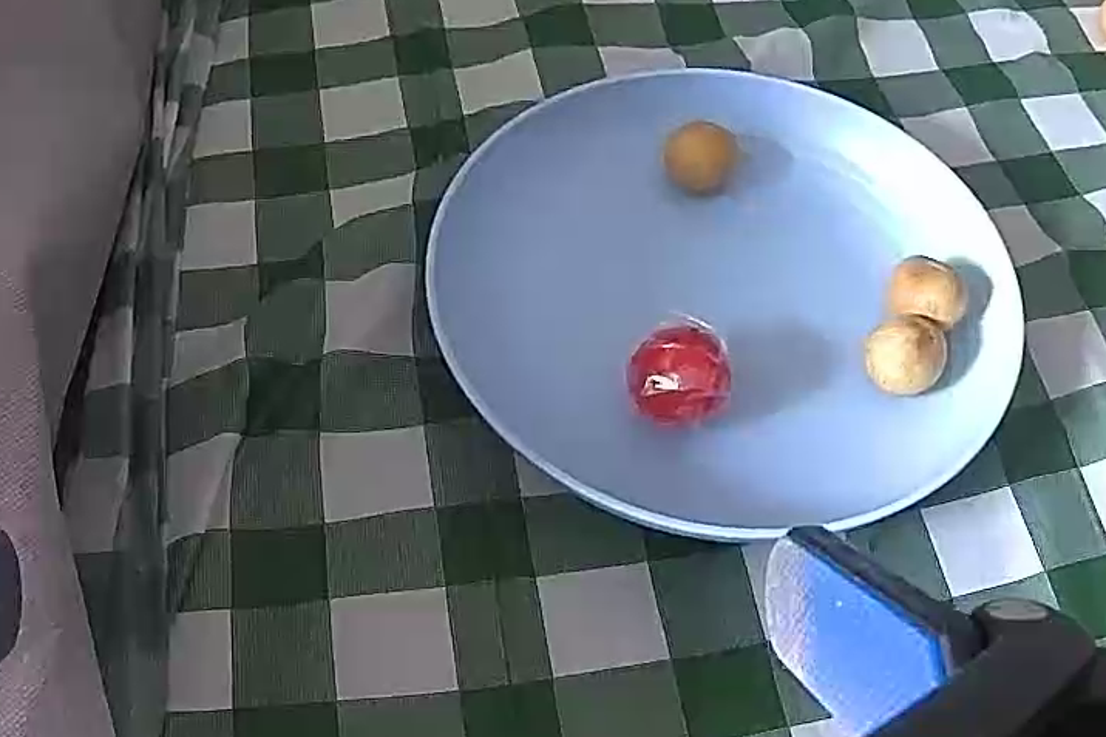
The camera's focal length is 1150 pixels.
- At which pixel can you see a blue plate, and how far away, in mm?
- [544, 217], 397mm
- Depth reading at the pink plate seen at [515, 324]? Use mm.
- I can't spot any pink plate.
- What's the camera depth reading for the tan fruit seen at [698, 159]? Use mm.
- The depth at the tan fruit seen at [698, 159] is 404mm.
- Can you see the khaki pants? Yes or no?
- No.
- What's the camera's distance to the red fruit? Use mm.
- From the lens, the red fruit is about 330mm away.
